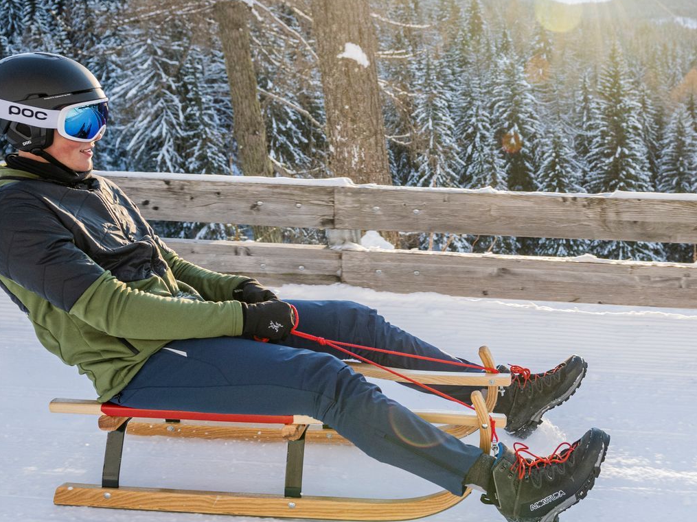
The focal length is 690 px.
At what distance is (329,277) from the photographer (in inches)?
199

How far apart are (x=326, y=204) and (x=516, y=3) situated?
225 ft

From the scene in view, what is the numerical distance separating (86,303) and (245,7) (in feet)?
23.6

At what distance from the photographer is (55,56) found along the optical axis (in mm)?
2650

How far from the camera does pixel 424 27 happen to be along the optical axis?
822cm

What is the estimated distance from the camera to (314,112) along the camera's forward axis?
19307 millimetres

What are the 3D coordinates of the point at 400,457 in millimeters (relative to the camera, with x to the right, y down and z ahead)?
(168, 618, 2184)

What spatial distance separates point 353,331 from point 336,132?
347 cm

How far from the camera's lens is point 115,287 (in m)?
2.39

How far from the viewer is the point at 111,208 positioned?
276 cm

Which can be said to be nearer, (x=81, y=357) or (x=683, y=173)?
(x=81, y=357)

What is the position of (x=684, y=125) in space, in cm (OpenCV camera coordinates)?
(2177, -886, 4203)

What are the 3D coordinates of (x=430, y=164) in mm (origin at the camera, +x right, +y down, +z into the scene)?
(1128, -1303, 9270)

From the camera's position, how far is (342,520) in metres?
2.38

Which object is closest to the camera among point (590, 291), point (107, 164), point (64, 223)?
point (64, 223)

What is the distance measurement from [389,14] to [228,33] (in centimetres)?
200

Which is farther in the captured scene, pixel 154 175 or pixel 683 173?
pixel 683 173

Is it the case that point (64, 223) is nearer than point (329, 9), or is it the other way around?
point (64, 223)

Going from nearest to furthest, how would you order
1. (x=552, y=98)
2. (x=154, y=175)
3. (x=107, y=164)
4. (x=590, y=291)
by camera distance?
(x=590, y=291) → (x=154, y=175) → (x=107, y=164) → (x=552, y=98)

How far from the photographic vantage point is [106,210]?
2.71m

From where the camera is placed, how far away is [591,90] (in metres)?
40.7

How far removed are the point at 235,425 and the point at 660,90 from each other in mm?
57026

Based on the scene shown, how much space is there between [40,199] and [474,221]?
285 cm
